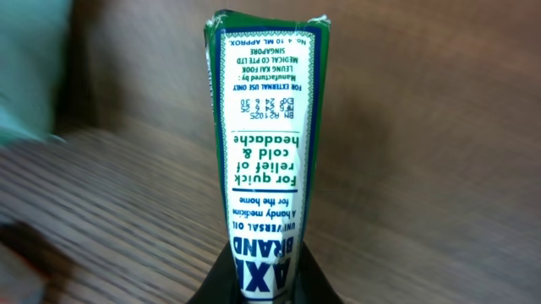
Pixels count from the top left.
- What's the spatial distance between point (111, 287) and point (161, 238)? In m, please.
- 0.040 m or so.
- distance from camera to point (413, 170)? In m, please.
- Around 0.124 m.
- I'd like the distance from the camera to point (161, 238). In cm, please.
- Around 14.1 cm.
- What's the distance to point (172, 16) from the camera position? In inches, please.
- 5.6 in, roughly.
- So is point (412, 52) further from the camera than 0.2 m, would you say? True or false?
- false
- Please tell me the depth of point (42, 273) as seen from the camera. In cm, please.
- It's 15.1 cm away.
